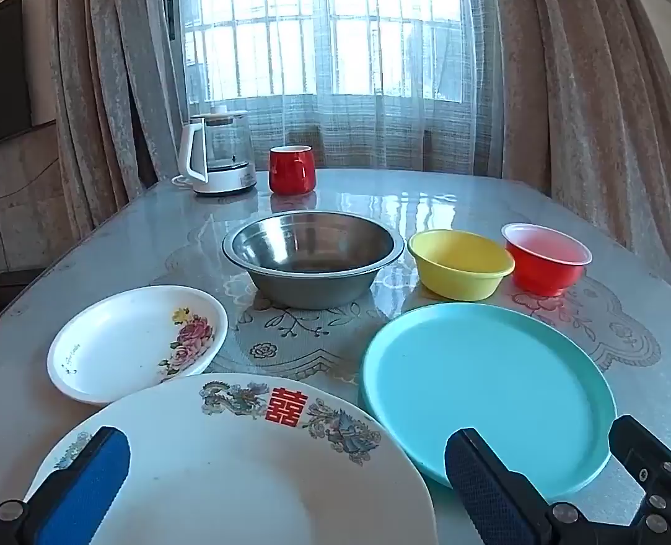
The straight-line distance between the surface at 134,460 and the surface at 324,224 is 12.9 in.
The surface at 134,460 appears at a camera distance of 6.7 in.
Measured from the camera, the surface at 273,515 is 6.3 in away.
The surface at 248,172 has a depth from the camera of 28.9 in.
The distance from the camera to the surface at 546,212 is 27.5 in.
